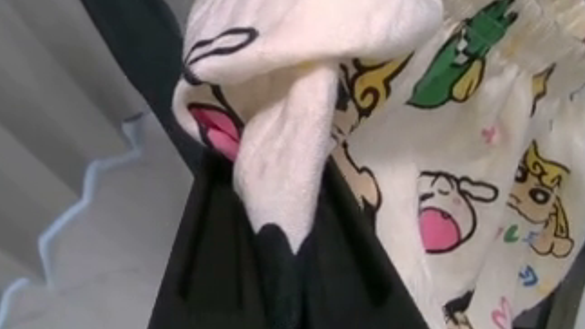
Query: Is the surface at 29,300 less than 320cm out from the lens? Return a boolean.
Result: True
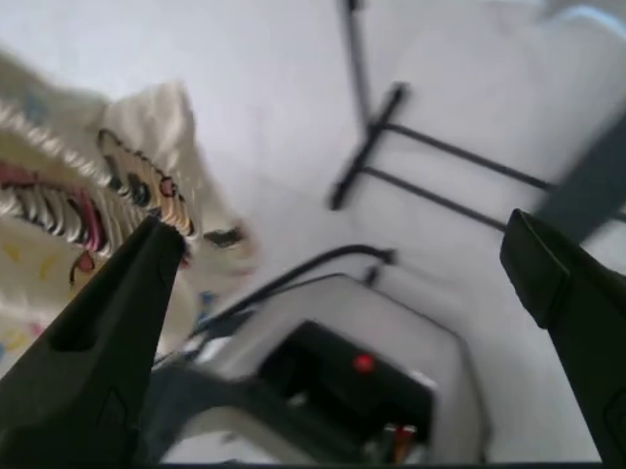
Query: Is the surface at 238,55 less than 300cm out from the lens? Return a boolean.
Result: True
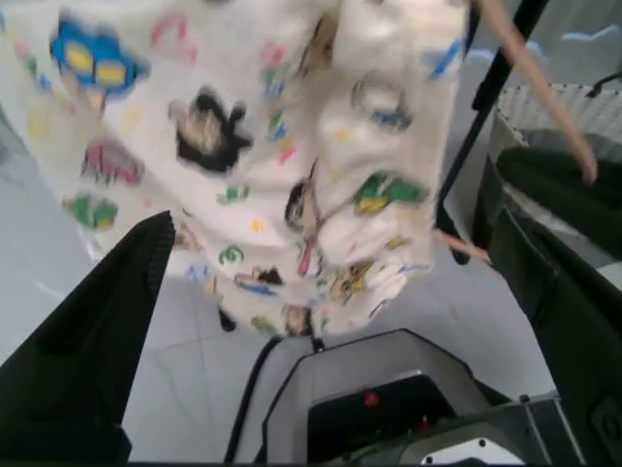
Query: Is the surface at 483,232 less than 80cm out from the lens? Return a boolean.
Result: False
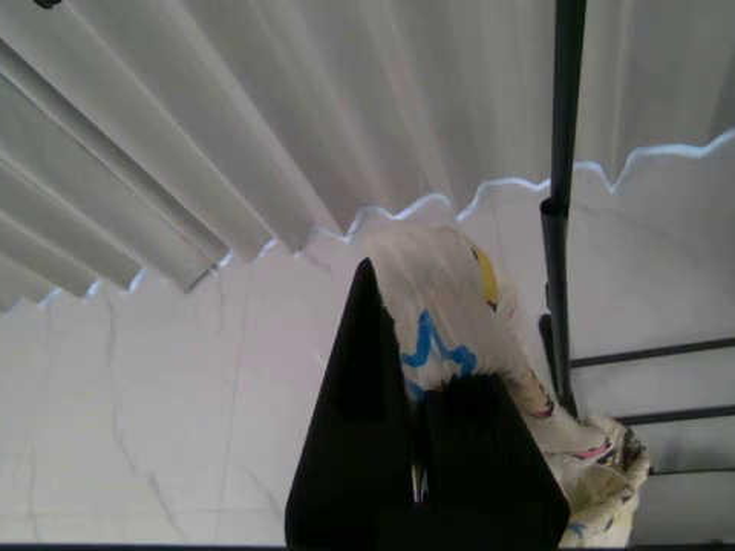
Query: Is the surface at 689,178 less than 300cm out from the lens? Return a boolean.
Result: True
